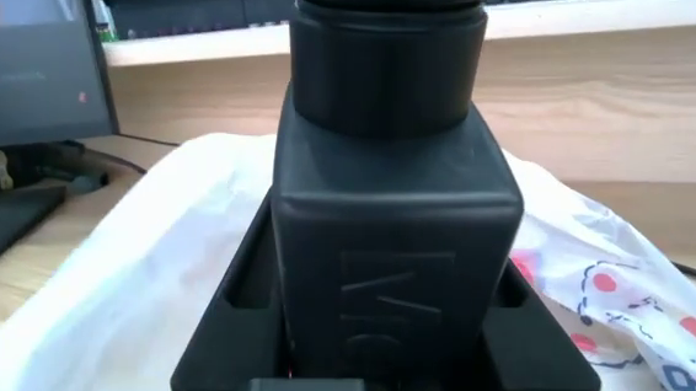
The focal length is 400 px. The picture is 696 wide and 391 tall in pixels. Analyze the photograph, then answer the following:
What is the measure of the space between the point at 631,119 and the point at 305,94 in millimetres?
442

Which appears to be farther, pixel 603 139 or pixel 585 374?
pixel 603 139

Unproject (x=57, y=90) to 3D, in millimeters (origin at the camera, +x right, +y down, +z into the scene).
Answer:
(-265, -96, 355)

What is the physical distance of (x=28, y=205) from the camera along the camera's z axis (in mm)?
452

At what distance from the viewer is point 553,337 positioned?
0.075 meters

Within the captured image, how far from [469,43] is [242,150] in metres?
0.128

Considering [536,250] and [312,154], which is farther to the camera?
[536,250]

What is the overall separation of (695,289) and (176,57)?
1.318 feet

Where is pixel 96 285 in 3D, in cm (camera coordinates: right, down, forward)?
(-6.8, 2.5, 10.5)

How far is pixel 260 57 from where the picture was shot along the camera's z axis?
436mm

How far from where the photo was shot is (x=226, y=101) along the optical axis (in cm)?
46.9

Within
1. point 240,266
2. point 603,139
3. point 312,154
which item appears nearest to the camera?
point 312,154

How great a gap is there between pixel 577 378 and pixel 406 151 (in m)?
0.048

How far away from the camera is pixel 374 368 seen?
2.96 inches

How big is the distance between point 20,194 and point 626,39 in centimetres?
68.4

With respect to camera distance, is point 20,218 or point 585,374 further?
point 20,218

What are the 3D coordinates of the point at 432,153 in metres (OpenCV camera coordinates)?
(0.013, -0.007, 0.063)

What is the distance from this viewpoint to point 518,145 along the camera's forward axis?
1.425ft

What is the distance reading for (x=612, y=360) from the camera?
22.1 centimetres

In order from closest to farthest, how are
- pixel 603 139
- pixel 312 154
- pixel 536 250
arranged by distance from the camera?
pixel 312 154 → pixel 536 250 → pixel 603 139

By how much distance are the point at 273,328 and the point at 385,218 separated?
0.034 meters

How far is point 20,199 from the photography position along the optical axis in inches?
18.41

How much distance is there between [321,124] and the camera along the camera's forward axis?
6.7 centimetres
